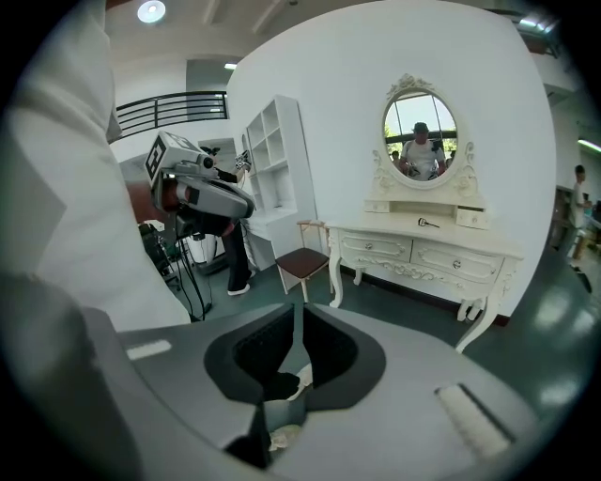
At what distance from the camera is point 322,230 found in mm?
1650

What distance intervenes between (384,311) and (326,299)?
0.54 metres

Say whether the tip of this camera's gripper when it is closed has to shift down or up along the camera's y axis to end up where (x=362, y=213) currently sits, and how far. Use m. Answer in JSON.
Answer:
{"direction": "up", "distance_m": 0.224}

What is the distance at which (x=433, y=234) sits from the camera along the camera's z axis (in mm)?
490

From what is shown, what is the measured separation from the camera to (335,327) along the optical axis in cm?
7.1

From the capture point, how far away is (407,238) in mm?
581

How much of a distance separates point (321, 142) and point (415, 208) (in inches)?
40.01

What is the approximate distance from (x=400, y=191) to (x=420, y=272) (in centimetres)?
58.3

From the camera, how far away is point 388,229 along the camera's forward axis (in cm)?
62.7

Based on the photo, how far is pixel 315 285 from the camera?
4.983 feet

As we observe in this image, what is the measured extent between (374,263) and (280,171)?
164.6 cm

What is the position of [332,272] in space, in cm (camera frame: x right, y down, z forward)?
(24.0, 26.6, 104.7)

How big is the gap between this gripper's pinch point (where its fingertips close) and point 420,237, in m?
0.68

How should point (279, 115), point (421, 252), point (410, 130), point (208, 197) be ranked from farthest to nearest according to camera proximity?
point (279, 115) → point (410, 130) → point (421, 252) → point (208, 197)

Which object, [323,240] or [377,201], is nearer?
[377,201]

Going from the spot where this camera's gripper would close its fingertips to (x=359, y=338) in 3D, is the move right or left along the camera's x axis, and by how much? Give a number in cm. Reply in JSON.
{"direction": "right", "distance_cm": 3.6}

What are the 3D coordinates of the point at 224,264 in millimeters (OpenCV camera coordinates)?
(-1288, 446, 2201)

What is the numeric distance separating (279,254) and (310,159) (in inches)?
41.16

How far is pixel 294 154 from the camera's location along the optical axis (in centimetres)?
130.2

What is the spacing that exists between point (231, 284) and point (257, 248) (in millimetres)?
597

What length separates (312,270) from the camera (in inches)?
43.15

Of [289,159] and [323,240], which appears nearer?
[289,159]

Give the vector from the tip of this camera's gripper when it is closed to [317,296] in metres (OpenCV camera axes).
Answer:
(0.172, 0.533, 1.251)

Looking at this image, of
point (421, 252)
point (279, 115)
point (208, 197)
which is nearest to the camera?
point (208, 197)

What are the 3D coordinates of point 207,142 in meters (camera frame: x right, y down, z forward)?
(-2.019, -2.051, 2.364)

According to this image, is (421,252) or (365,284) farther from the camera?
(365,284)

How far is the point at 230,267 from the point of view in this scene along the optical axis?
1.50 meters
